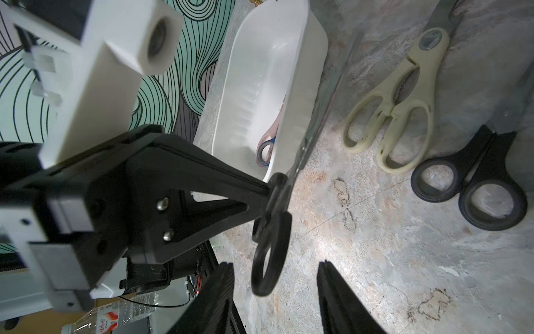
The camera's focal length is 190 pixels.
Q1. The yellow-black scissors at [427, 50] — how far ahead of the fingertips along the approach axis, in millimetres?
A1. 125 millimetres.

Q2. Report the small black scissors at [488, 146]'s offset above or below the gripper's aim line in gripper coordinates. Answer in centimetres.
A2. Up 3.9 centimetres.

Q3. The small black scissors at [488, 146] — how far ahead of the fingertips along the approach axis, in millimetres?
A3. 64 millimetres.

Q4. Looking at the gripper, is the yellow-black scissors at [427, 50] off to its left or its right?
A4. Right.

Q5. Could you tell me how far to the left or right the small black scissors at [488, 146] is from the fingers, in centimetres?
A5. Right 15.5 centimetres.

